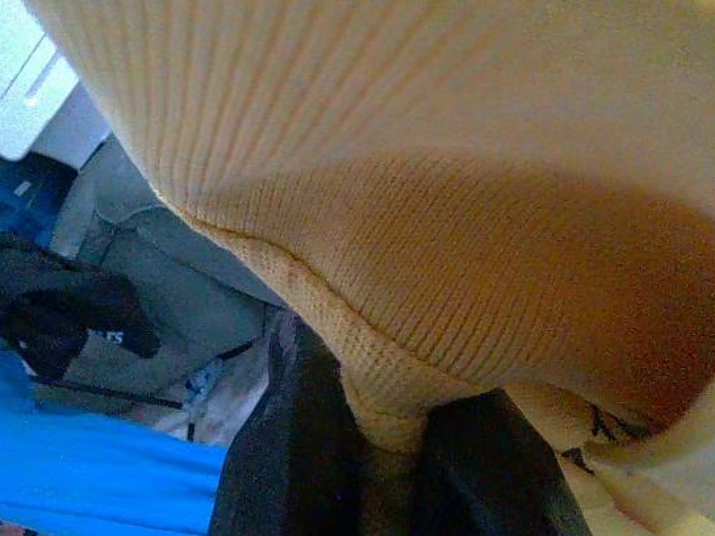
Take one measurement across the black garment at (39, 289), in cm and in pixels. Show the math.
Actual span: about 15.6 cm
Opposite edges: (17, 350), (53, 253)
Span in the image = sqrt((53 - 17)^2 + (350 - 253)^2) = 103 px
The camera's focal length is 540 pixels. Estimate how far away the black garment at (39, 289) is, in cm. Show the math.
Depth = focal length * actual span / span in the image = 540 * 15.6 / 103 = 81.8 cm
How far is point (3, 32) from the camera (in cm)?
93.4
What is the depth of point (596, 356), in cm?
6.4
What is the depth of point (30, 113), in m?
0.97
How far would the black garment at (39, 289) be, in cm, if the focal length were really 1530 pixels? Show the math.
Depth = focal length * actual span / span in the image = 1530 * 15.6 / 103 = 231.7 cm
